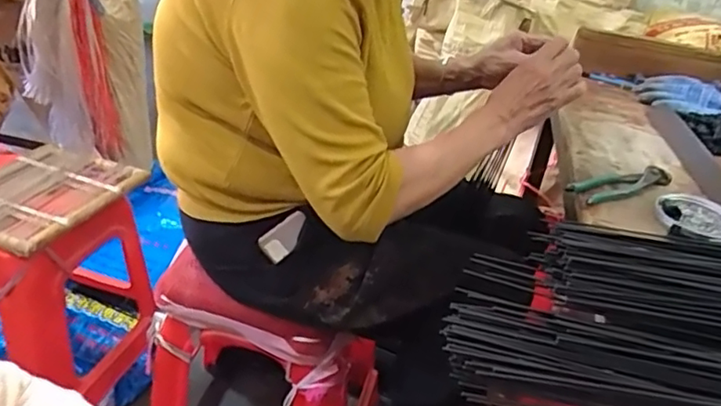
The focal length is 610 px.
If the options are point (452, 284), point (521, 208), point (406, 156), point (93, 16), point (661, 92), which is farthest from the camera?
point (93, 16)

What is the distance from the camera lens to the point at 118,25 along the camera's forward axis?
1650 mm

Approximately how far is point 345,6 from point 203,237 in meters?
0.38

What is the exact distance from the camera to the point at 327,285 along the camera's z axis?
80.2cm

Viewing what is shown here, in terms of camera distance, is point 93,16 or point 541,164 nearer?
point 541,164

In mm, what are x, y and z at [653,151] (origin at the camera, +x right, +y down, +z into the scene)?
(407, -71, 849)

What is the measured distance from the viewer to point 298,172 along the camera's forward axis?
68.3cm

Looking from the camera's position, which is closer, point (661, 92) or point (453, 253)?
point (453, 253)

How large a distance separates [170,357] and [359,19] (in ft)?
2.07

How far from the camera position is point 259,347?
0.93 metres

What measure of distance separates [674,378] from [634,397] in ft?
0.13

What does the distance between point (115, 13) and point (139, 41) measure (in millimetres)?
100

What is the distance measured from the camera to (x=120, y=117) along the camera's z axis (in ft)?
5.81

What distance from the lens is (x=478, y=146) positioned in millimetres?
715

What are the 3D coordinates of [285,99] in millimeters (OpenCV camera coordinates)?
(-80, -111, 654)

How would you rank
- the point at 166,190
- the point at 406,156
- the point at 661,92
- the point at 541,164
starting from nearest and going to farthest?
the point at 406,156 → the point at 661,92 → the point at 541,164 → the point at 166,190

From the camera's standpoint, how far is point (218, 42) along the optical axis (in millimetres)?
691

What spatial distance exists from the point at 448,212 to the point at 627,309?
41.8cm

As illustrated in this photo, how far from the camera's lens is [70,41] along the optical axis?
1607 mm

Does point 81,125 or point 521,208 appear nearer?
point 521,208

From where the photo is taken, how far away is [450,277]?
2.628ft

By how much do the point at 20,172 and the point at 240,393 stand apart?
630mm

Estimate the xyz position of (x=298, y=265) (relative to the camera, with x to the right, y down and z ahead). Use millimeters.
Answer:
(-81, 82, 805)
